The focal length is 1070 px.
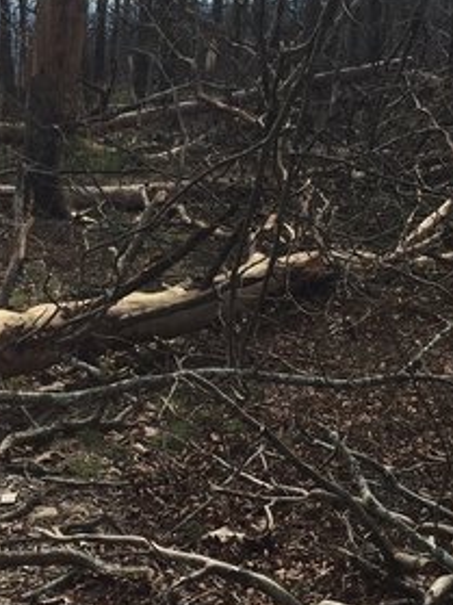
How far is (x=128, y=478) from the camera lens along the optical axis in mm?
4261

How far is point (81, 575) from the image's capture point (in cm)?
347

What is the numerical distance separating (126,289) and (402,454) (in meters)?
1.60

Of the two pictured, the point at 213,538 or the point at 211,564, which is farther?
the point at 213,538

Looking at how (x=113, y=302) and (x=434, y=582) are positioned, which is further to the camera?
(x=113, y=302)

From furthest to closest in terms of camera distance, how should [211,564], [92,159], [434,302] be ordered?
1. [92,159]
2. [434,302]
3. [211,564]

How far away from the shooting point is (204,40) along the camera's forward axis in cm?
712

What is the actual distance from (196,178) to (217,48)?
8.71ft

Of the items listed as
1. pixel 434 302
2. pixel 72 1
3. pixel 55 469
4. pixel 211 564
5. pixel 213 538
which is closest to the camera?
pixel 211 564

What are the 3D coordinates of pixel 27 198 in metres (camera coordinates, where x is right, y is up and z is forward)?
(-1.80, 0.94, 9.49)

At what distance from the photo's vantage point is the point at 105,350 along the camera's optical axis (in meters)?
5.67

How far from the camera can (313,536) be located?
3.71m

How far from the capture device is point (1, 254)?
7.93 metres

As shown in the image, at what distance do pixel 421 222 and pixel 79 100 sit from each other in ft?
14.4

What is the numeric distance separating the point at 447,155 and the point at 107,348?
323 cm

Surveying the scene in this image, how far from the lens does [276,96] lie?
13.0 ft

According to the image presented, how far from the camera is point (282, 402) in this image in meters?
5.06

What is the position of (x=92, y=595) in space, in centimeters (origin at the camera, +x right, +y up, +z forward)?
(-43, -93, 338)

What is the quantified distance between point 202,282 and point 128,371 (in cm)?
84

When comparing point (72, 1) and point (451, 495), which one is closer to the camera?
point (451, 495)

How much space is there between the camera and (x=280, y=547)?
3.64 meters

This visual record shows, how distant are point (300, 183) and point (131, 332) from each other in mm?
1333

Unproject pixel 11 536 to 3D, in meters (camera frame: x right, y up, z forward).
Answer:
(-0.76, -0.83, 3.76)
